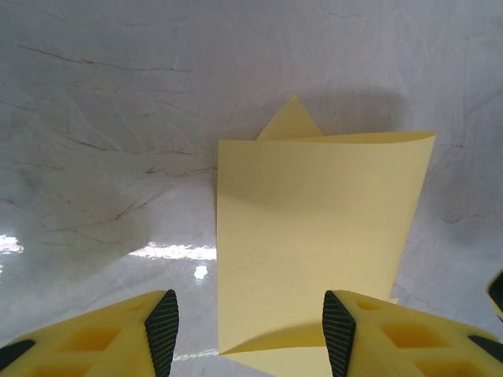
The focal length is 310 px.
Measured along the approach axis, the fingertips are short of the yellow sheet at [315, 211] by 4.3 cm.
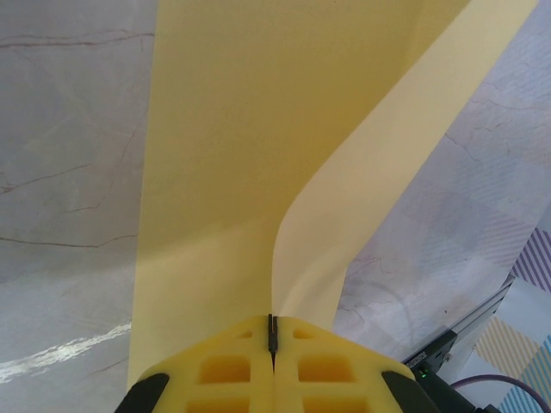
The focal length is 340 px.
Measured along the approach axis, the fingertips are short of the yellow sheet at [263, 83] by 4.0 cm.
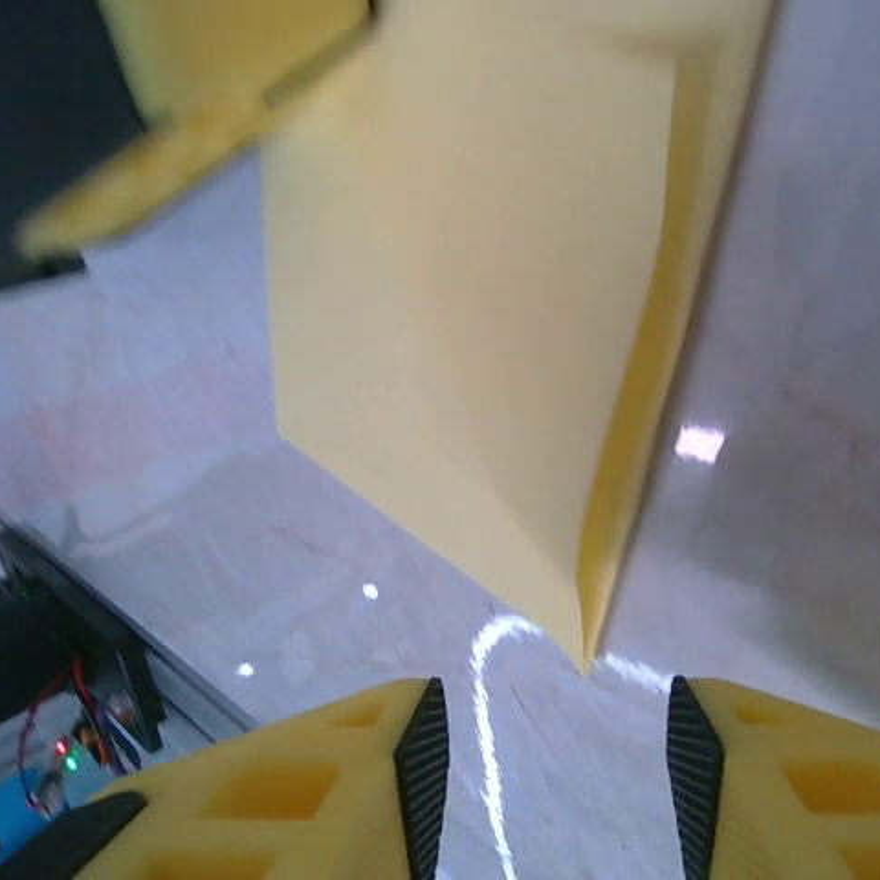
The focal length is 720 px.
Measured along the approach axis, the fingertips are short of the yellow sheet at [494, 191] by 4.4 cm.
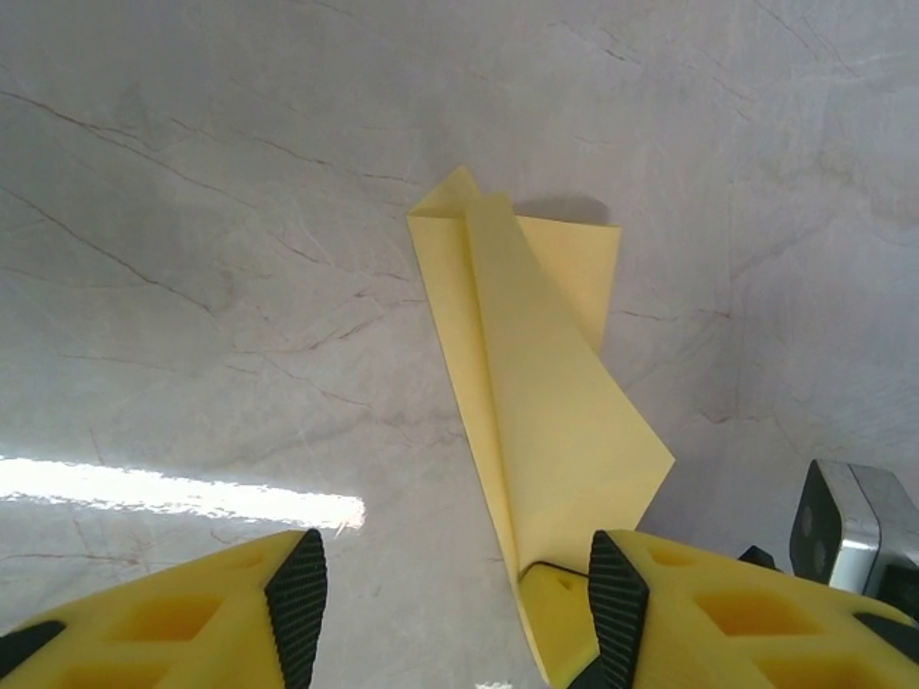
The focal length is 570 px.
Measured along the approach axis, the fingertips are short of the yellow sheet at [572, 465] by 7.5 cm.
